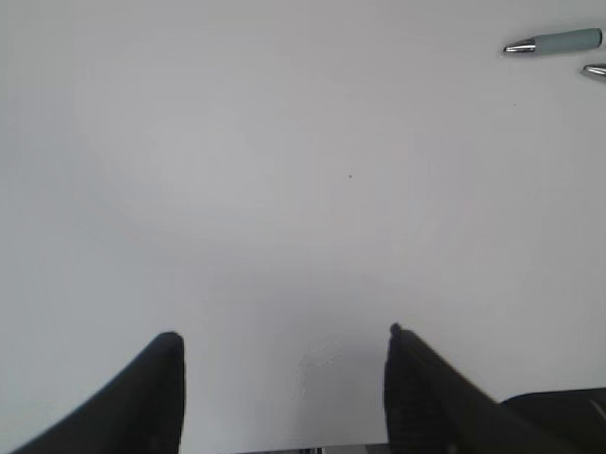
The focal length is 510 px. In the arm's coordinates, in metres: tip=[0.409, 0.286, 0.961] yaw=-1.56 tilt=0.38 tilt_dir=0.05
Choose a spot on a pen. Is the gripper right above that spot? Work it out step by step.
Pen: pixel (590, 39)
Spot straight below the gripper: (285, 285)
Gap right in the picture: about 0.182 m
Gap up in the picture: about 0.150 m
Picture right, in the arm's axes = (cos(yaw), sin(yaw)) = (cos(-1.56), sin(-1.56)) = (0.011, -1.000)
Picture up, in the arm's axes = (-sin(yaw), cos(yaw)) = (1.000, 0.011)
Move = gap right * picture right + gap up * picture up = 0.182 * (0.011, -1.000) + 0.150 * (1.000, 0.011) = (0.152, -0.180) m
New position = tip + move = (0.409, 0.286) + (0.152, -0.180) = (0.561, 0.106) m
Distance to move = sqrt(0.152^2 + (-0.180)^2) = 0.236 m
Lined up (within 0.02 m)? 0.236 >= 0.02, so no
